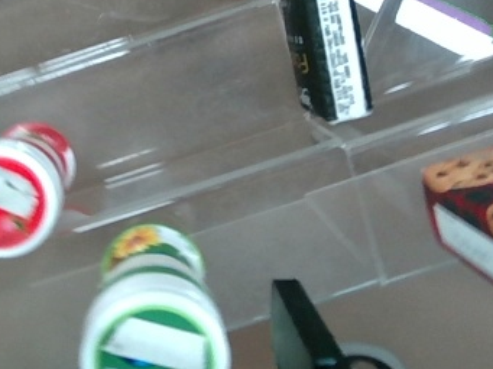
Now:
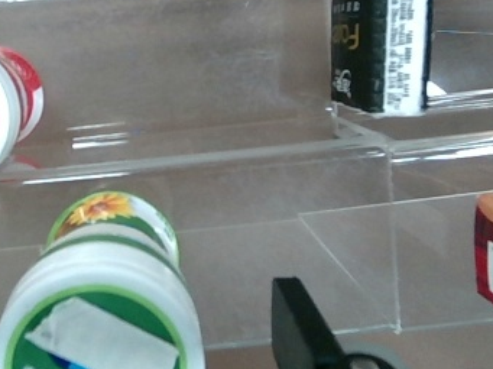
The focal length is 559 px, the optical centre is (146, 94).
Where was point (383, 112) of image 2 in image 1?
[338, 119]
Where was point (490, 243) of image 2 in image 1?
[435, 206]
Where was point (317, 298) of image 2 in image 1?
[316, 272]
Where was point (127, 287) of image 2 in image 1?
[163, 303]
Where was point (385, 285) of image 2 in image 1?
[367, 251]
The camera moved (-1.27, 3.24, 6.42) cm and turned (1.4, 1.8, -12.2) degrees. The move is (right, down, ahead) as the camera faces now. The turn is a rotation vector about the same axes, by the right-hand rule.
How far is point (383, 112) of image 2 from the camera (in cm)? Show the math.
In image 1: (338, 119)
Lens distortion: small
Corrected for the turn = (338, 119) rotated by (-1.4, -1.8, 12.2) degrees = (308, 170)
Disparity in x = 308 - 383 = -75 px
Pixels from centre = 308 - 146 = 162 px
Depth = (focal length · move right - pixels from centre · move ahead) / disparity = (559 · (-1.27) - 162 · 6.42) / (-75) = (-709.93 - 1040.04) / (-75) = -1749.97 / (-75) = 23.3 cm
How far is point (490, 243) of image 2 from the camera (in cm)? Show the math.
In image 1: (435, 206)
Lens distortion: small
Corrected for the turn = (435, 206) rotated by (-1.4, -1.8, 12.2) degrees = (384, 275)
Disparity in x = 384 - 490 = -106 px
Pixels from centre = 384 - 146 = 238 px
Depth = (focal length · move right - pixels from centre · move ahead) / disparity = (559 · (-1.27) - 238 · 6.42) / (-106) = (-709.93 - 1527.96) / (-106) = -2237.89 / (-106) = 21.1 cm
